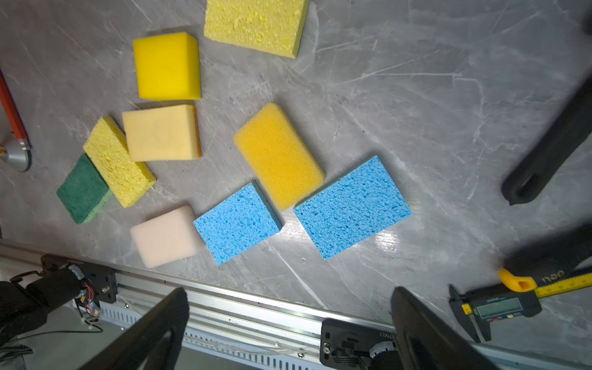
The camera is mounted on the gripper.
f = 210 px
the thick yellow sponge at pixel x=268, y=141 lateral offset from jaws:
Left by 1.2 inches
fingers to the thick yellow sponge at pixel x=268, y=141 forward along the gripper's axis:
7.8 inches
vertical error from the gripper axis to the thick yellow sponge at pixel x=268, y=141, wrist view:
Up by 0.4 inches
